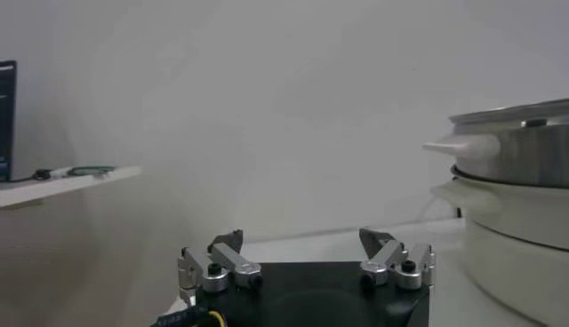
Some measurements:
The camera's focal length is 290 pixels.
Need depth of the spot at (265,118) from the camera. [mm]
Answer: 642 mm.
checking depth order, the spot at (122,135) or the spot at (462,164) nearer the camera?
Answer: The spot at (462,164).
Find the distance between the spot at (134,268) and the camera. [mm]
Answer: 706 mm.
